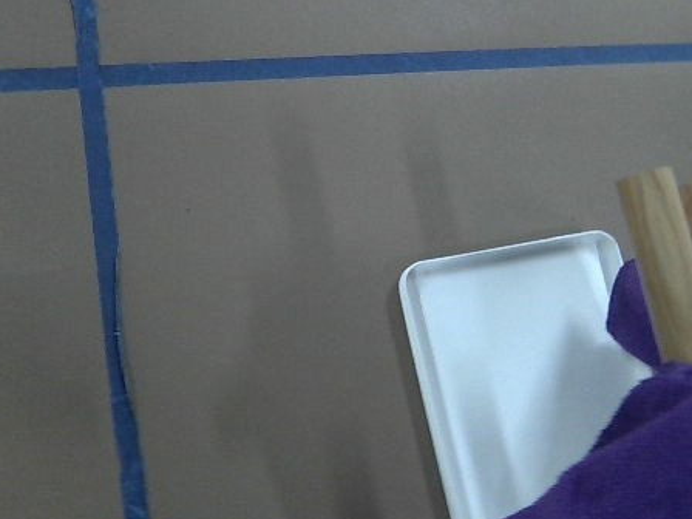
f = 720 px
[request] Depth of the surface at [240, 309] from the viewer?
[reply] In camera coordinates, the surface at [240, 309] has a depth of 303 mm.
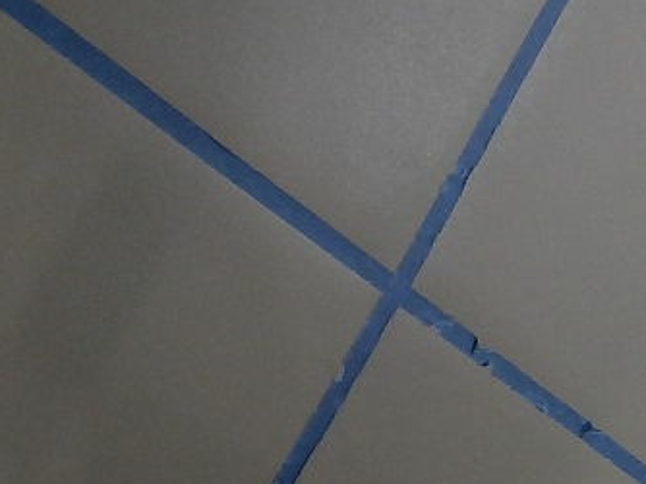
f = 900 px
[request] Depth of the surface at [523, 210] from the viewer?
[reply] In camera coordinates, the surface at [523, 210] has a depth of 418 mm.
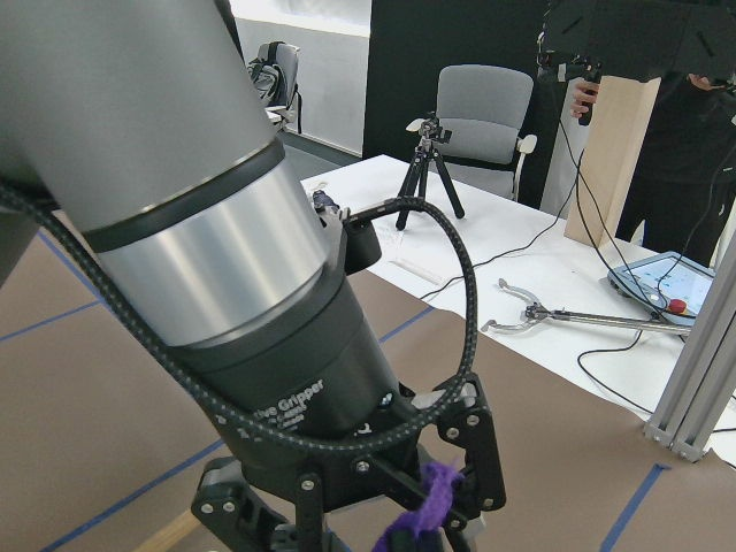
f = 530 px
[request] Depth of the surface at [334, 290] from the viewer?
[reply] In camera coordinates, the surface at [334, 290] has a depth of 199 mm.
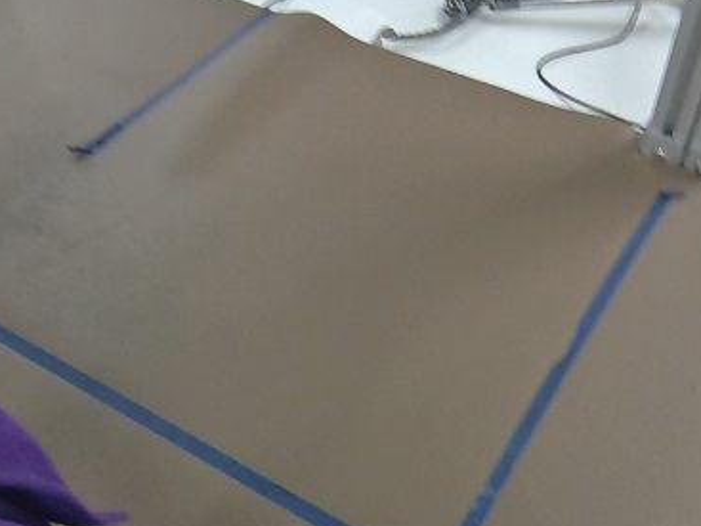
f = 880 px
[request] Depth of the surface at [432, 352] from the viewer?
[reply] In camera coordinates, the surface at [432, 352] has a depth of 551 mm.
